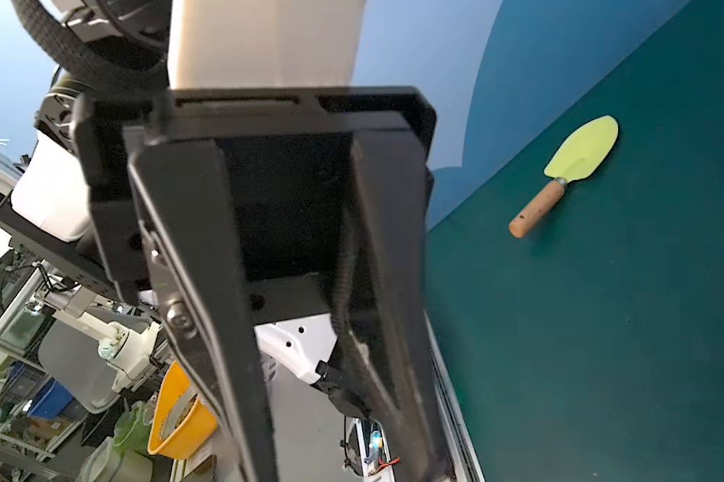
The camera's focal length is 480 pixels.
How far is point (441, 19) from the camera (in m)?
0.65
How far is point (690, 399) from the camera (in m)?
0.38
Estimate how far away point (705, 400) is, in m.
0.38
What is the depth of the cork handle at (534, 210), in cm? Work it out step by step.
Actual size ≈ 9.1 cm
Opposite edges: (512, 234), (562, 181)
Size in pixels = √((562 − 512)² + (234 − 181)²) = 73 px
Distance = focal length × actual size ÷ size in pixels = 480 × 9.1 ÷ 73 = 59.8 cm
